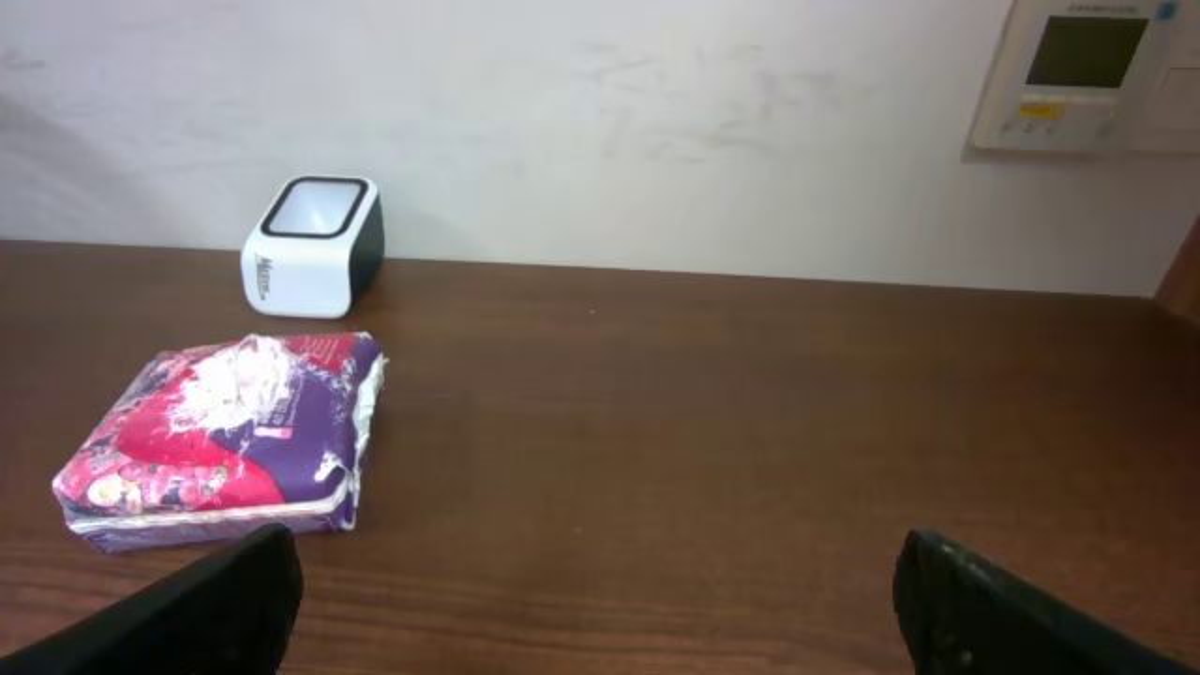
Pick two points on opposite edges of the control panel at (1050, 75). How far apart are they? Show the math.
Real size ≈ 14.1 cm
Endpoints: (990, 75), (1155, 75)
Size in pixels = 1155 - 990 = 165 px
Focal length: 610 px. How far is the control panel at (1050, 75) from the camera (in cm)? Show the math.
Distance from the camera = focal length · real size / size in pixels = 610 · 14.1 / 165 = 52.1 cm
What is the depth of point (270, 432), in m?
0.29
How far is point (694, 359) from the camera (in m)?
0.48
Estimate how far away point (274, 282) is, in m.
0.50
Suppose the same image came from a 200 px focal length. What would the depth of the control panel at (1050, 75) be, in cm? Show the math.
Distance from the camera = focal length · real size / size in pixels = 200 · 14.1 / 165 = 17.1 cm
